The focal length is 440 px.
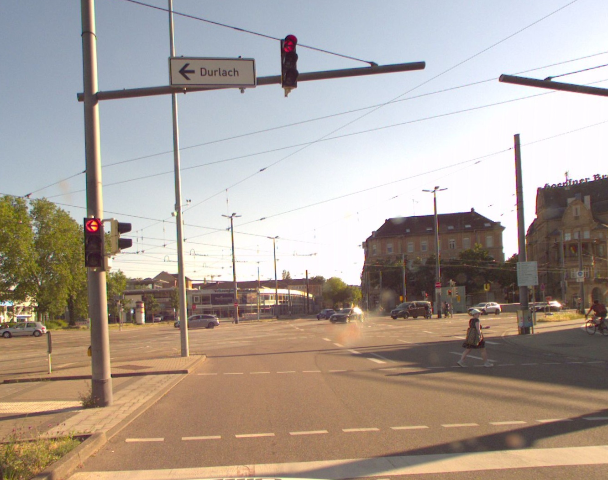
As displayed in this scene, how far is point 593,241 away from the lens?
88.3m

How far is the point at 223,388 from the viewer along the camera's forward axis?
862 cm

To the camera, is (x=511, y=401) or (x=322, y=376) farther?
(x=322, y=376)

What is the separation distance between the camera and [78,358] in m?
15.4

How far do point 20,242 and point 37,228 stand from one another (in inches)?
548

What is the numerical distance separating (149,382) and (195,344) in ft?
40.4

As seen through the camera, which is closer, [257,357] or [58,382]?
[58,382]

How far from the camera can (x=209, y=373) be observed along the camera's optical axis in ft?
35.2

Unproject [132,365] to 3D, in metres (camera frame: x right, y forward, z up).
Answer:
(-4.93, 11.75, -3.52)

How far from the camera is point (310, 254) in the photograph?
3322 centimetres

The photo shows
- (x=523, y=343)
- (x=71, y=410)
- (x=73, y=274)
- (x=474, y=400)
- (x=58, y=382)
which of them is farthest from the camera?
(x=73, y=274)

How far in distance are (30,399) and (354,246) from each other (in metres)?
25.3

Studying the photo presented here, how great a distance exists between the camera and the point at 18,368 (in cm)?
1274

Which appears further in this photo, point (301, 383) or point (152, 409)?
point (301, 383)

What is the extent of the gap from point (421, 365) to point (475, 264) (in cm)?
7729

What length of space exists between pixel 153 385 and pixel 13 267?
189 feet

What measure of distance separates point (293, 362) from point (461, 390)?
592 centimetres

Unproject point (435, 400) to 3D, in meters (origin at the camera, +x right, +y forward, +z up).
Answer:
(2.21, 7.63, -2.72)

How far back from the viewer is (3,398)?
7.70 meters

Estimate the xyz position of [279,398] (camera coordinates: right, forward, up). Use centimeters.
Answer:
(-45, 761, -279)

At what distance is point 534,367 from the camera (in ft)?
40.4

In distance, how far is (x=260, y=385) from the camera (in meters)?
9.02

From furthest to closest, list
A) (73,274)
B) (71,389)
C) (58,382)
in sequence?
(73,274) > (58,382) > (71,389)
